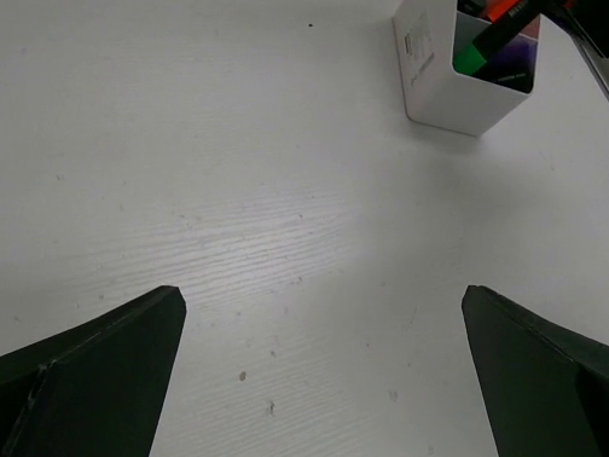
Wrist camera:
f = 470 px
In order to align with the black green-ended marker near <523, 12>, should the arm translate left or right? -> right
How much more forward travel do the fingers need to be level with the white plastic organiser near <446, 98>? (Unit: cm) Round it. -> 28
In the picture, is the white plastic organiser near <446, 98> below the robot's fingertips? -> no
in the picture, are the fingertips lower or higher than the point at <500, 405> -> higher
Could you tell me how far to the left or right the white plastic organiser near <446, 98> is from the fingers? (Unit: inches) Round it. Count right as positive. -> 4
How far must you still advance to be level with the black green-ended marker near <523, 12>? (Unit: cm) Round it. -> 29
